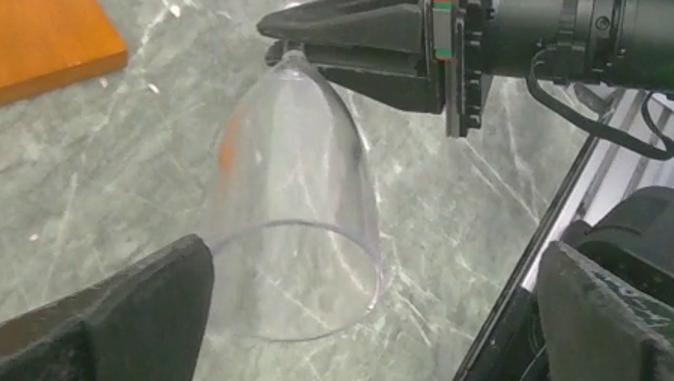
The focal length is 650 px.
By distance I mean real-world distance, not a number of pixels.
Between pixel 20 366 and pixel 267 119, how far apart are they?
0.202 m

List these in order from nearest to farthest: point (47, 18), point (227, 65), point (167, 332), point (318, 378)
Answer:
point (167, 332), point (318, 378), point (47, 18), point (227, 65)

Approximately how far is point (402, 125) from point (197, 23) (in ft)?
0.569

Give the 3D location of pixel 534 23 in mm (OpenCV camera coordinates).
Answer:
(86, -72, 273)

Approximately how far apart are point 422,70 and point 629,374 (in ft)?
0.711

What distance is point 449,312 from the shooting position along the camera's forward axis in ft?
1.431

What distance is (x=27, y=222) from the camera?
0.395 meters

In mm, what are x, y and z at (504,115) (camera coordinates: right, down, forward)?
(143, -64, 540)

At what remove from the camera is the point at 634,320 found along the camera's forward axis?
9.3 cm

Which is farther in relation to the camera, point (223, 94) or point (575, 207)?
point (575, 207)

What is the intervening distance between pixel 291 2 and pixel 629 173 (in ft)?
1.064

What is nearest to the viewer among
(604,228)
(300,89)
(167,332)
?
(167,332)

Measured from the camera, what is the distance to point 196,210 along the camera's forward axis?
16.73 inches

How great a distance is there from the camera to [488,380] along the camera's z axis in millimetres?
414

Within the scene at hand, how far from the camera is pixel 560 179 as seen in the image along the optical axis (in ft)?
1.711

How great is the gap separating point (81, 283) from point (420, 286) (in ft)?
0.685

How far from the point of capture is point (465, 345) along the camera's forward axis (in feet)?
1.403

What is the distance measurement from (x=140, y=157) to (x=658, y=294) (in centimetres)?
32.0

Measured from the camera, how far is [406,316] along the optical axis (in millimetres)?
427

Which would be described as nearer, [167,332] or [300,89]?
[167,332]

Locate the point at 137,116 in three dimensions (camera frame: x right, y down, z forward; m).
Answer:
(-0.132, -0.049, 0.448)

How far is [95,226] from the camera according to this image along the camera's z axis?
40.3cm

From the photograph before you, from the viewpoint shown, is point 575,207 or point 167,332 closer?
point 167,332
